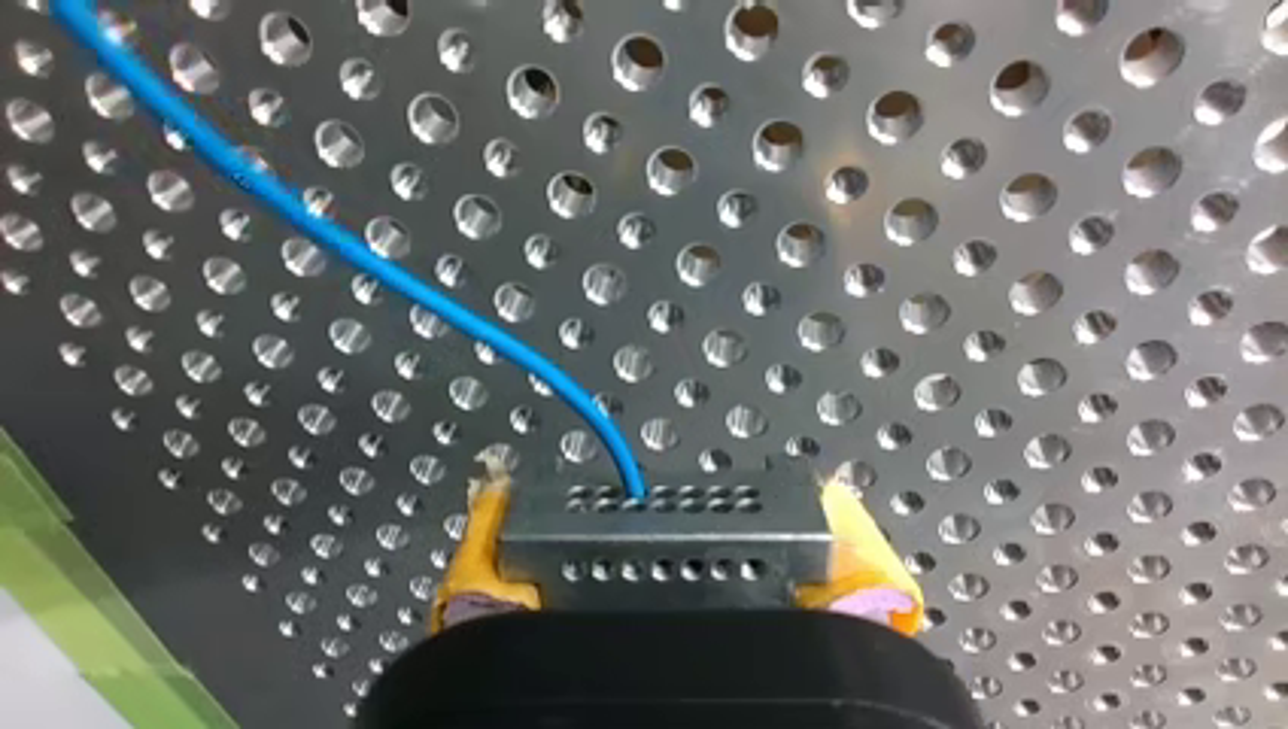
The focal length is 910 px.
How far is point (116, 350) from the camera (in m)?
0.214
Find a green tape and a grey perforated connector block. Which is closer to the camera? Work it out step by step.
Green tape: pixel (56, 581), depth ≈ 27.2 cm
Grey perforated connector block: pixel (709, 545), depth ≈ 11.3 cm
Depths: 11.3 < 27.2
Answer: grey perforated connector block
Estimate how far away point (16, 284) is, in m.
0.207
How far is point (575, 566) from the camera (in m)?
0.116
